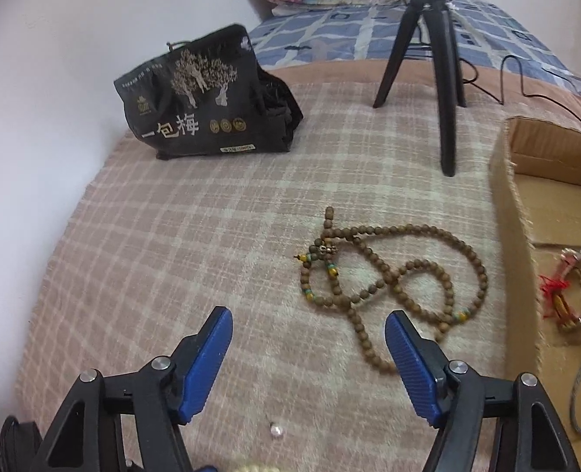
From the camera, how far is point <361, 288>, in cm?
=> Approximately 18.4cm.
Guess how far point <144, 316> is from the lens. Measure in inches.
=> Looks like 9.0in.
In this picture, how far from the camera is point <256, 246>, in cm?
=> 23.1cm.
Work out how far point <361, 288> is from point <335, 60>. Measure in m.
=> About 0.393m apart.
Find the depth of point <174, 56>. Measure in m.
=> 0.217m or so.
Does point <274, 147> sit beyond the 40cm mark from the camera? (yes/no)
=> no
